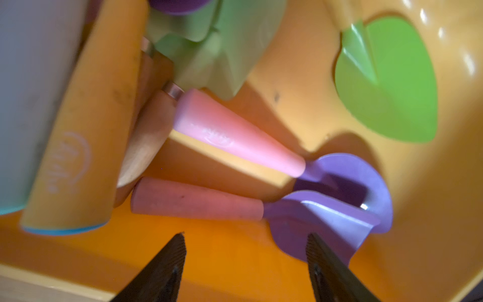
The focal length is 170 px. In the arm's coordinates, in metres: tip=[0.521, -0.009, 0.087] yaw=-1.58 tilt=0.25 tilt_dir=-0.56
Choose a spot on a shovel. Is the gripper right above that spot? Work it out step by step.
Shovel: at (385, 72)
Going straight down, the gripper lands at: (236, 192)
Gap right in the picture ≈ 0.115 m
Gap up in the picture ≈ 0.091 m
Picture right, in the arm's axes = (cos(yaw), sin(yaw)) = (cos(-1.58), sin(-1.58)) = (-0.009, -1.000)
Picture up, in the arm's axes = (-sin(yaw), cos(yaw)) = (1.000, -0.009)
Move = gap right × picture right + gap up × picture up = 0.115 × (-0.009, -1.000) + 0.091 × (1.000, -0.009) = (0.090, -0.116) m
New position = tip + move = (0.521, -0.009) + (0.090, -0.116) = (0.611, -0.125) m
Distance to move = √(0.090² + (-0.116)²) = 0.147 m
Lined up (within 0.02 m)? 0.147 ≥ 0.02, so no
